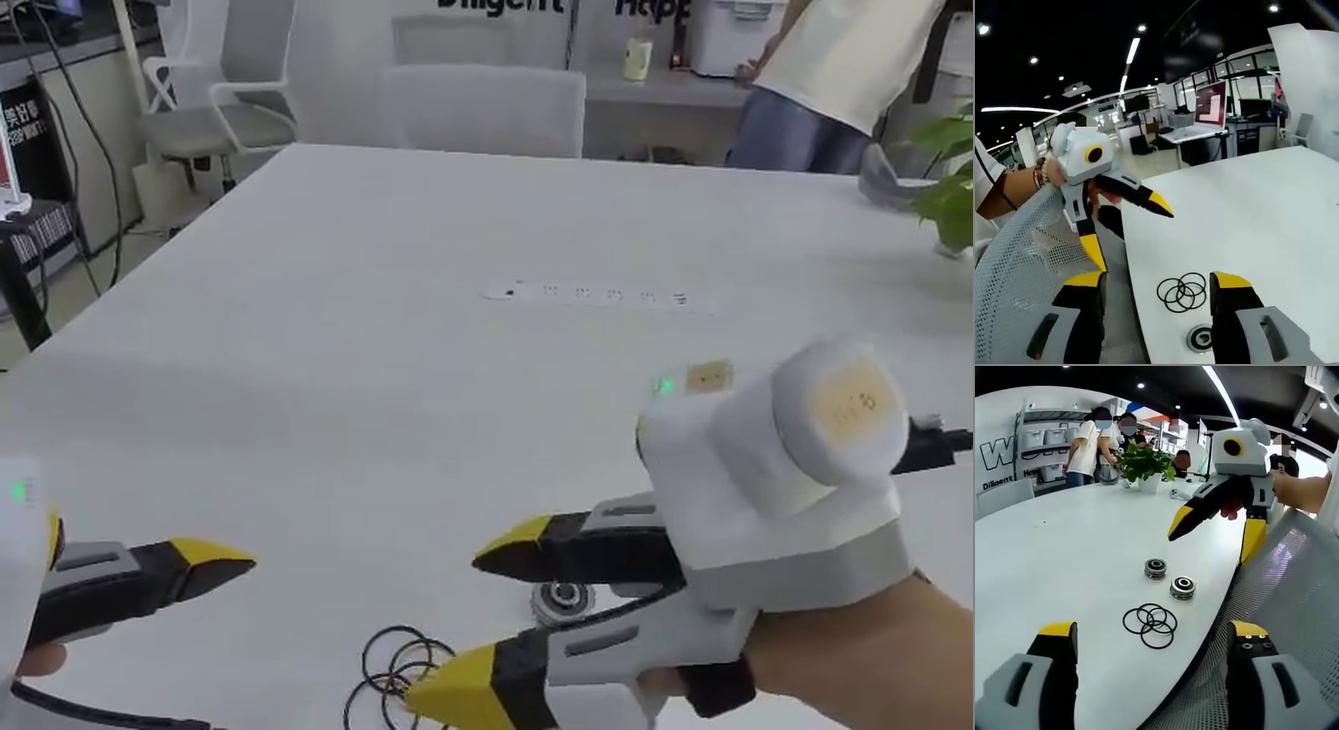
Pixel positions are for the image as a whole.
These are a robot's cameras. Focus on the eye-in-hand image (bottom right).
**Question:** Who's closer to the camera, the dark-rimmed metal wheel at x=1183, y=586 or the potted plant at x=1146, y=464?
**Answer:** The dark-rimmed metal wheel.

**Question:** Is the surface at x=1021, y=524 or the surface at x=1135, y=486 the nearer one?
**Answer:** The surface at x=1021, y=524.

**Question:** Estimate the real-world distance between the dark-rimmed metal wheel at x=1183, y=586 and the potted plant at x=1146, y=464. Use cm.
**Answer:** 78.9 centimetres.

